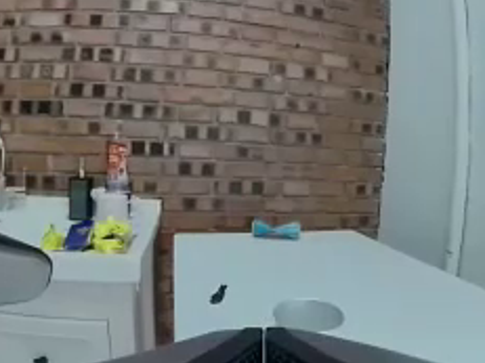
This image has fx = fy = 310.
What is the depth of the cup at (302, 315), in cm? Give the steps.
True span ≈ 7.4 cm
Opposite edges: (273, 315), (343, 315)
Apparent span = 343 - 273 = 70 px
Depth = focal length × true span / apparent span = 310 × 7.4 / 70 = 32.8 cm
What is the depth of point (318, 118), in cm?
114.5
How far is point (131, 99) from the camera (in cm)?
98.4
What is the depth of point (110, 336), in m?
0.56
